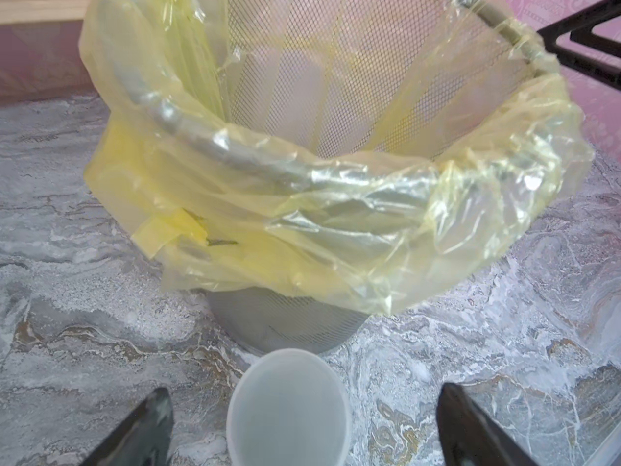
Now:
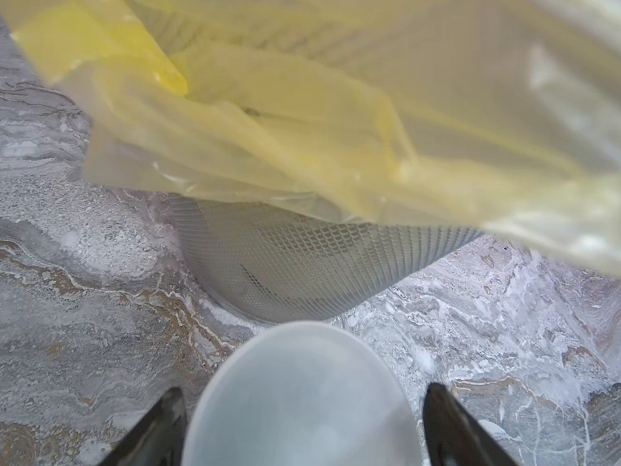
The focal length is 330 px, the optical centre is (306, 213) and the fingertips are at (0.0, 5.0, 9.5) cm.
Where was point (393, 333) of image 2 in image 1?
[391, 352]
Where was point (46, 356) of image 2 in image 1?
[125, 409]
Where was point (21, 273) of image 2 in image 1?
[100, 349]
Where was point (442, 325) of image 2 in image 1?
[433, 339]
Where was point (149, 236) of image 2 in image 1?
[187, 305]
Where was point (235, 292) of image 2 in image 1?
[257, 338]
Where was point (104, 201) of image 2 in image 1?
[151, 284]
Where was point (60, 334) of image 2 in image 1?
[133, 391]
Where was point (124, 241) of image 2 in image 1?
[169, 312]
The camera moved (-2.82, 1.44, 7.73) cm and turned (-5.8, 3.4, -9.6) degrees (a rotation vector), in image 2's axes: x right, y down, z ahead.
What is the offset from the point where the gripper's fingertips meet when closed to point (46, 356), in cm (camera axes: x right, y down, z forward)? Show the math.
In image 1: (125, 409)
Lens distortion: small, but non-square pixels can throw off triangulation
Estimated depth: about 21.3 cm
Right of the camera: about -16.8 cm
Down from the camera: about 8.7 cm
Offset = (right, down, depth) - fingertips = (-16.8, 8.7, 21.3) - (0.0, 5.0, 9.5) = (-16.8, 3.7, 11.8) cm
If I closed now, would that point be between the fingertips? no
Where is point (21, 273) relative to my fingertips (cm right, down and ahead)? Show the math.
In image 1: (100, 349)
Lens distortion: small
Corrected for the turn = (100, 349) rotated by (5.8, -3.4, 9.6) degrees = (61, 279)
Disparity in x = 61 - 21 = 40 px
Pixels from centre = 61 - 306 = -245 px
Depth = (focal length * move right - pixels from centre * move ahead) / disparity = (330 * (-2.82) - (-245) * 7.73) / 40 = (-930.6 - (-1893.85)) / 40 = 963.25 / 40 = 24.1 cm
Right of the camera: about -20.9 cm
Down from the camera: about 4.1 cm
Offset = (right, down, depth) - fingertips = (-20.9, 4.1, 24.1) - (0.0, 5.0, 9.5) = (-20.9, -0.9, 14.6) cm
If I closed now, would that point be between the fingertips? no
